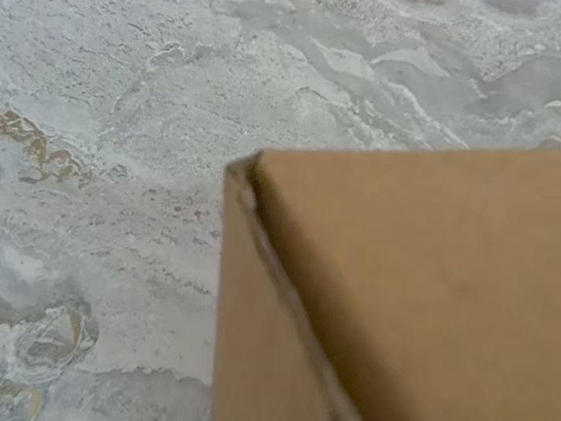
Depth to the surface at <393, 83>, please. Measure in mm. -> 250 mm
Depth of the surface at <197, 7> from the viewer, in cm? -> 23.9 cm
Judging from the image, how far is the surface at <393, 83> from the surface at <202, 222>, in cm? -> 10.8 cm
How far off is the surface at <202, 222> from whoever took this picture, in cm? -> 21.2 cm
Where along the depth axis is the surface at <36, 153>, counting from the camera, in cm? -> 20.4 cm
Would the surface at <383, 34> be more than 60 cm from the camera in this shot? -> no
